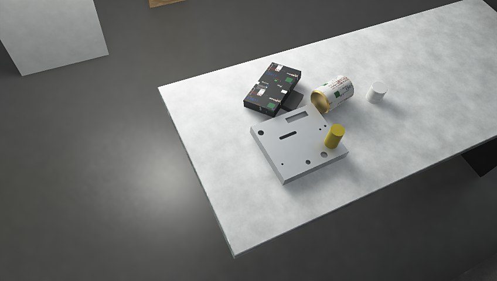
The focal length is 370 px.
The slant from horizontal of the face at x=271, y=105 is 11°.
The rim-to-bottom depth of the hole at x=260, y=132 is 0.014 m.
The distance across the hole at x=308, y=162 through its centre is 0.013 m.
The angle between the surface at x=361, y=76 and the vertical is 90°.
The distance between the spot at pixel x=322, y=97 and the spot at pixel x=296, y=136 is 0.139 m.
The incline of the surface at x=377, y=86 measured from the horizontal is 0°.
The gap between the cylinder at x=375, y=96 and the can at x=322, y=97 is 0.057 m.
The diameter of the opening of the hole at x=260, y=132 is 0.017 m.
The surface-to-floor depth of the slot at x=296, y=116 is 0.009 m.
